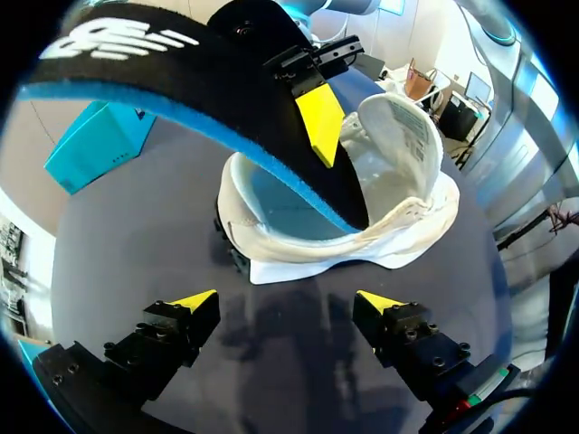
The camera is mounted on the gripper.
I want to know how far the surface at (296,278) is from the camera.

about 18.7cm

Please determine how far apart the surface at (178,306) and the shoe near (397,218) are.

about 13.7cm

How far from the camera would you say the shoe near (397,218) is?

about 11.2cm

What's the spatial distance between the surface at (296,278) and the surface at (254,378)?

about 11.7cm

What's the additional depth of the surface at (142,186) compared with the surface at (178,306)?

about 17.5cm

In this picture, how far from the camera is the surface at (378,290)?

about 18.1cm

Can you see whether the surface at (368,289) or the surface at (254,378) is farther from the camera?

the surface at (368,289)

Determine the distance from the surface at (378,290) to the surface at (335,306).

about 5.2cm

